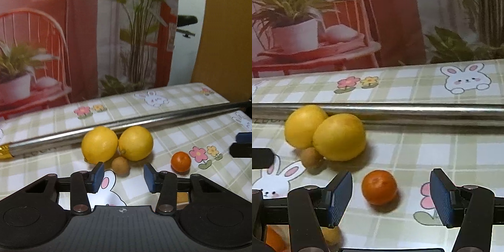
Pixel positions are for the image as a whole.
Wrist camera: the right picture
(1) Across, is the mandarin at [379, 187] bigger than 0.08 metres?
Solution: no
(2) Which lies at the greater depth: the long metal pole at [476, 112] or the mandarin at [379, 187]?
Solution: the long metal pole
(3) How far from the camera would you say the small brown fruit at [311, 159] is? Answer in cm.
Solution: 31 centimetres
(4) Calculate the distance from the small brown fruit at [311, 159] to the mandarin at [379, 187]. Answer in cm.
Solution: 10 centimetres
